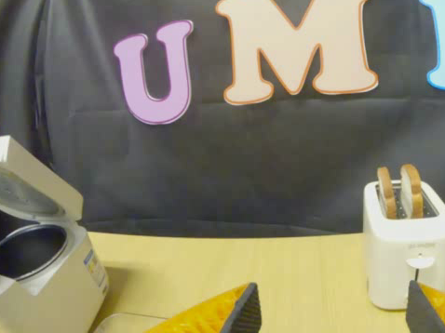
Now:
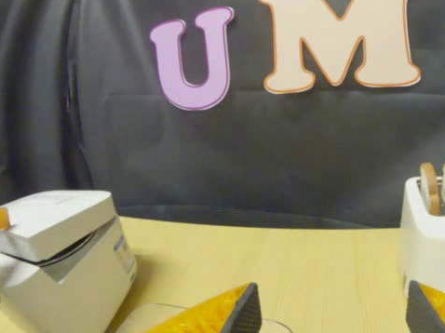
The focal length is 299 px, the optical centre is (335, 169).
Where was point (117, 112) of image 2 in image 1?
[85, 127]
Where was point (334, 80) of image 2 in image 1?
[292, 89]
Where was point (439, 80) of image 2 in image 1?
[397, 84]
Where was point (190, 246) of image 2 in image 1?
[160, 258]
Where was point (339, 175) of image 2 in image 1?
[302, 183]
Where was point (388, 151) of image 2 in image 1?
[349, 156]
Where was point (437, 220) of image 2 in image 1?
[393, 224]
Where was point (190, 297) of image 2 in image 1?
[166, 306]
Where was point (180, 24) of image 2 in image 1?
[142, 38]
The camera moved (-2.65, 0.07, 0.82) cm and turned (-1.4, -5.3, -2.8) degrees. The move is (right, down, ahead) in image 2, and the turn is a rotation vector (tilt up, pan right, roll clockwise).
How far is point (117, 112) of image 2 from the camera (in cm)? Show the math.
In image 1: (85, 127)
Lens distortion: too large to triangulate
Depth by eye: about 68.6 cm
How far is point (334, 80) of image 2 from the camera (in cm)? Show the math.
In image 1: (292, 89)
Lens distortion: too large to triangulate
Depth by eye: about 67.3 cm
